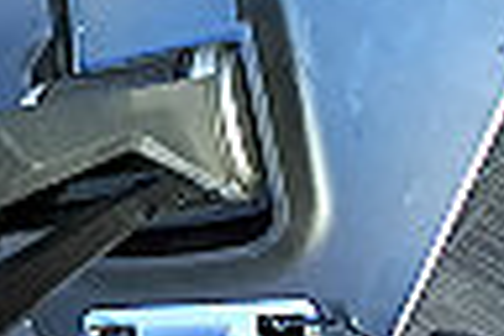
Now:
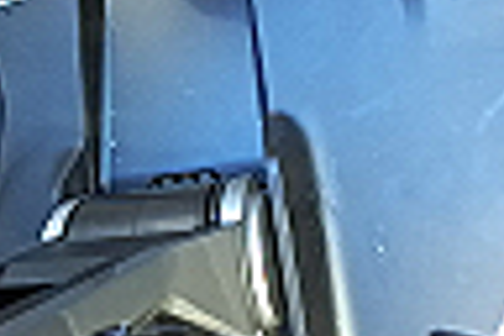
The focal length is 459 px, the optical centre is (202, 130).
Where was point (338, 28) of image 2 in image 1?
out of view
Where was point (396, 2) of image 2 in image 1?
out of view
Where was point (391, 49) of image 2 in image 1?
out of view
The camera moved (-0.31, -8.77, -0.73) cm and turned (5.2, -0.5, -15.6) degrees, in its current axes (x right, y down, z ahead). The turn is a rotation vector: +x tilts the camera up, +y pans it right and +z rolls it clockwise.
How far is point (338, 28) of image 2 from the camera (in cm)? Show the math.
In image 1: out of view, so can't triangulate
Estimated depth ≈ 40.7 cm
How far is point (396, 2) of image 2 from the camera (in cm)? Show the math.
In image 1: out of view, so can't triangulate
Estimated depth ≈ 39.1 cm
